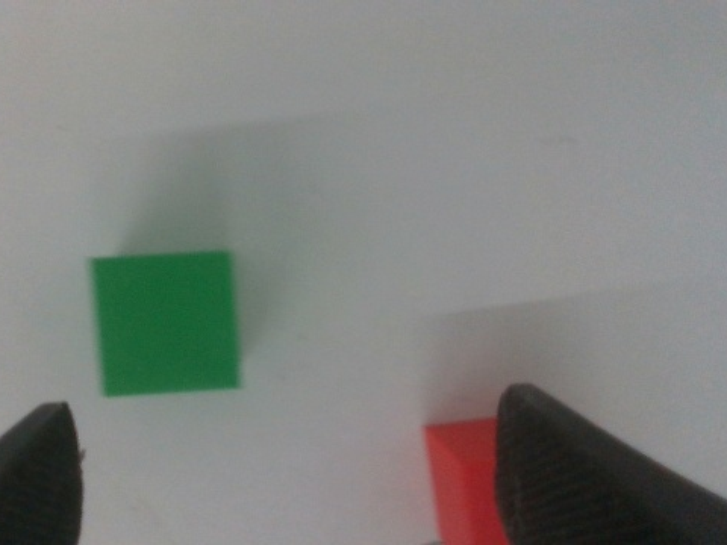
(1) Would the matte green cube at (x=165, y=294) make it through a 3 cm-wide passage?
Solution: no
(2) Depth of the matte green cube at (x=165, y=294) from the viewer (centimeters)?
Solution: 23.5 cm
